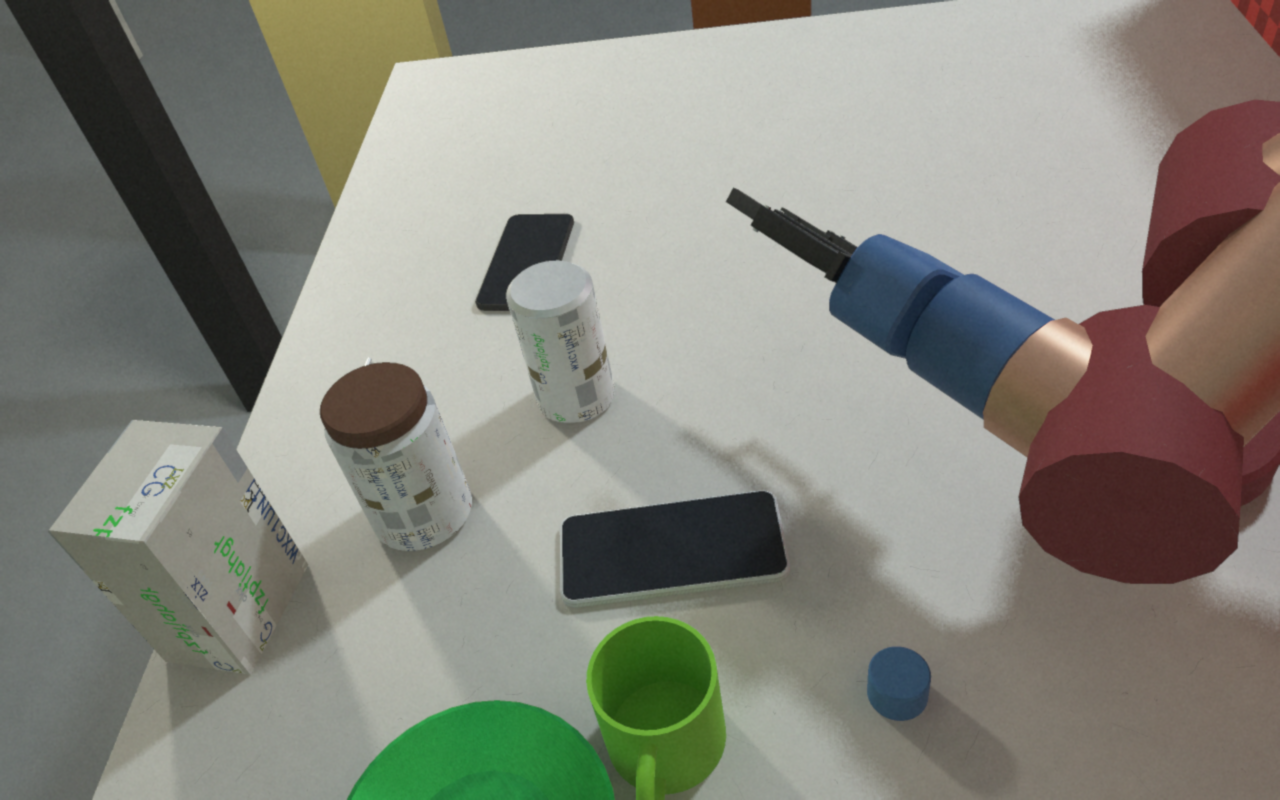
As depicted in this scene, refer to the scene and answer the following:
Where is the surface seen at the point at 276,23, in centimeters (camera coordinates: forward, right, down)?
(208.9, -75.4, -78.0)

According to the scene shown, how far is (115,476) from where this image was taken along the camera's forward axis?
0.63 metres

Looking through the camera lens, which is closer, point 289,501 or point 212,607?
point 212,607

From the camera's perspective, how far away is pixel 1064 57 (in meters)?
1.12

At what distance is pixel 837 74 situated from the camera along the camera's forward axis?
115.9 cm

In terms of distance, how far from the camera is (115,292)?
255.6cm

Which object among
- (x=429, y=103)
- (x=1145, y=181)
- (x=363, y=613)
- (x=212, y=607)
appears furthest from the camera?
(x=429, y=103)

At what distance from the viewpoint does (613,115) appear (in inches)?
45.68

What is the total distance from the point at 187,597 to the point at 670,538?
31.8cm

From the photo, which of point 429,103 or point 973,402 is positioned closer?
point 973,402

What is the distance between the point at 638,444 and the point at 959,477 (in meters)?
0.24

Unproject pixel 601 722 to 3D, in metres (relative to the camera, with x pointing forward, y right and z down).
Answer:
(0.565, -0.022, 0.181)

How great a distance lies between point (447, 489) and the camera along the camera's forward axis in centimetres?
72.6

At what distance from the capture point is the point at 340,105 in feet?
7.29

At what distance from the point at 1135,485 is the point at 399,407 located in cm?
44.3

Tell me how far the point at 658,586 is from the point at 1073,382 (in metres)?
0.30

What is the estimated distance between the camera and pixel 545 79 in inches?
48.92
